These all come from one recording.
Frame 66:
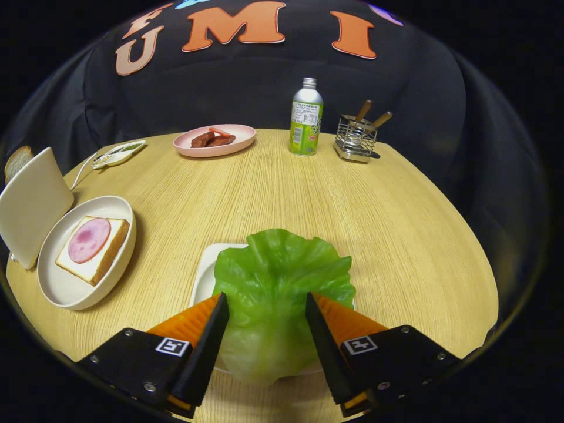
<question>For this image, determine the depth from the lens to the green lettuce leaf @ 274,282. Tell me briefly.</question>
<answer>Maybe 144 millimetres.</answer>
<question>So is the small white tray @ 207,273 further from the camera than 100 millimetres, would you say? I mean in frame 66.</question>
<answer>yes</answer>
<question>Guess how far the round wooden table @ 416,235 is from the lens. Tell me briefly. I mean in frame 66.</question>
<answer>I'd say 228 millimetres.</answer>
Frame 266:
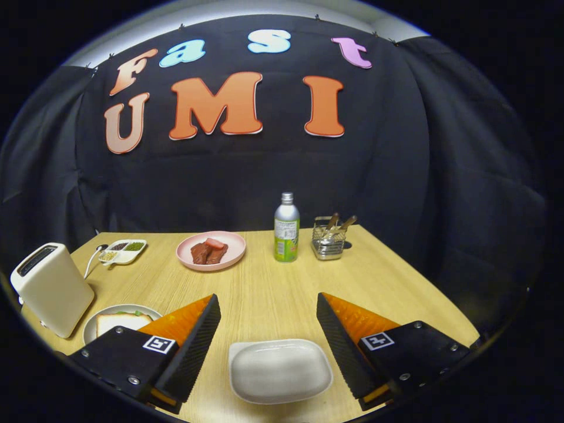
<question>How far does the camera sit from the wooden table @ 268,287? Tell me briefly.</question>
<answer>Depth: 396 millimetres.</answer>
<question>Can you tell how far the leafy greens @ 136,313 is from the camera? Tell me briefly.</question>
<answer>230 millimetres, roughly.</answer>
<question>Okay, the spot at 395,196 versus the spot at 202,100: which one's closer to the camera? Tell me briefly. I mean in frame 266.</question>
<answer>The spot at 202,100 is nearer.</answer>
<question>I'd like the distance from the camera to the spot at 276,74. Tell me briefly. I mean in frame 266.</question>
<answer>Estimated at 554 millimetres.</answer>
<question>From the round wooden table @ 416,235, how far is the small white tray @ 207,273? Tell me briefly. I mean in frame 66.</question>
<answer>Roughly 274 millimetres.</answer>
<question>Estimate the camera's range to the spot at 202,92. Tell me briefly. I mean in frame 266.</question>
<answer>Approximately 564 millimetres.</answer>
